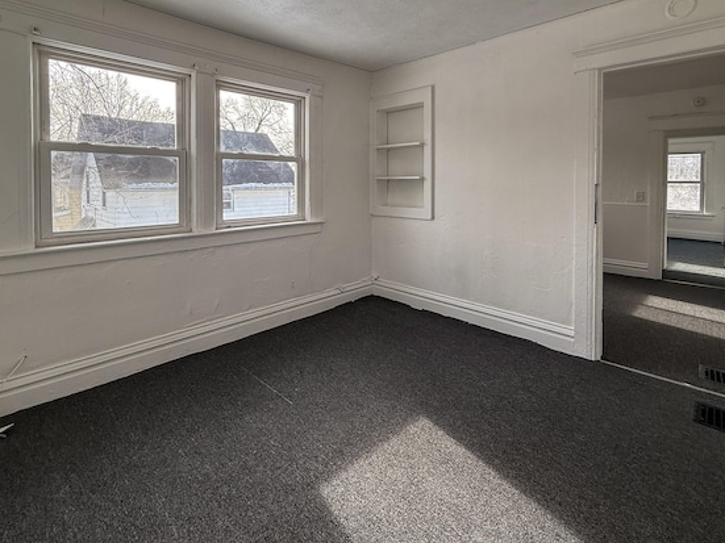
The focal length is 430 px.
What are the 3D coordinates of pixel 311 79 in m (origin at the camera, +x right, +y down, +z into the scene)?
(-0.49, -1.84, 4.09)

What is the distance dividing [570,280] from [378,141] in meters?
2.57

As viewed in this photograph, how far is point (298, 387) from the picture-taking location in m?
2.87

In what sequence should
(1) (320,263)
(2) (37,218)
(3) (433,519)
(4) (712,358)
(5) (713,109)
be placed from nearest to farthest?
1. (3) (433,519)
2. (2) (37,218)
3. (4) (712,358)
4. (1) (320,263)
5. (5) (713,109)

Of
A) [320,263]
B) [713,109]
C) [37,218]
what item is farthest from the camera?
[713,109]

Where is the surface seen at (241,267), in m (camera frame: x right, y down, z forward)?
(-1.05, -0.04, 3.76)

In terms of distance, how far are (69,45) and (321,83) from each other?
2.11 meters

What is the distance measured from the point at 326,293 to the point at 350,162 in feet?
4.74

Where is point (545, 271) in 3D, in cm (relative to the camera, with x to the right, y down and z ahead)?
(151, 0, 348)

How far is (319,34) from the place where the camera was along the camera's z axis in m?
3.52

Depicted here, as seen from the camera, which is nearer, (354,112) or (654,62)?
(654,62)

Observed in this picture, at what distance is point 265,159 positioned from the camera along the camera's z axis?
12.8 ft

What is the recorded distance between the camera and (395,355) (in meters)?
3.38

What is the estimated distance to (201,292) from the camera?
138 inches

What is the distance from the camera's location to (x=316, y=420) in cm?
247

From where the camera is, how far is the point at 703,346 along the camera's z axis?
344 centimetres

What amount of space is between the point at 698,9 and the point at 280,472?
3568mm

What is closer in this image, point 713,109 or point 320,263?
point 320,263

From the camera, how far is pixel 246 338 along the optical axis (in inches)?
149

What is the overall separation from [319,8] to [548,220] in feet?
7.70

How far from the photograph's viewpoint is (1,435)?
92.3 inches

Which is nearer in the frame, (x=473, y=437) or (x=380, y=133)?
(x=473, y=437)

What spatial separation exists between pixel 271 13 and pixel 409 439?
3013 millimetres
